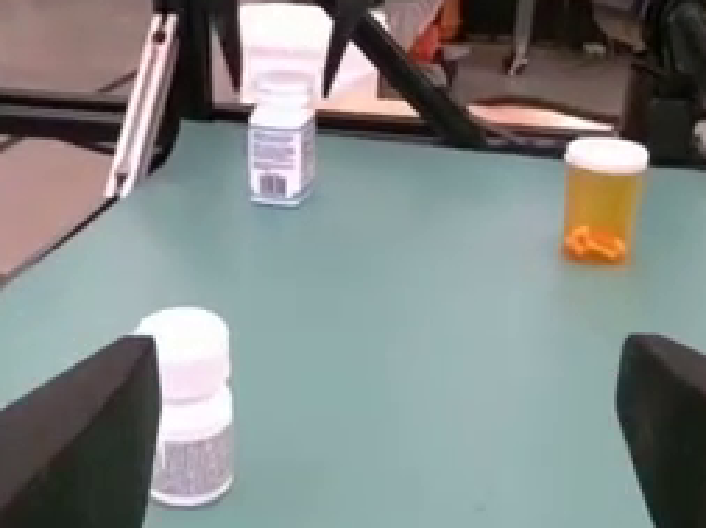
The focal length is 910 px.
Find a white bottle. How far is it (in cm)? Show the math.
Position in the image: (280, 127)
Opposite edges: (283, 74), (283, 205)
Span in pixels = 205 − 74 = 131 px
True span ≈ 8.7 cm
Distance from the camera = focal length × true span / span in pixels = 910 × 8.7 / 131 = 60.4 cm
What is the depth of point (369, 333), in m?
0.452
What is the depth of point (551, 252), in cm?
53.6
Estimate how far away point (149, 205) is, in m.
0.600
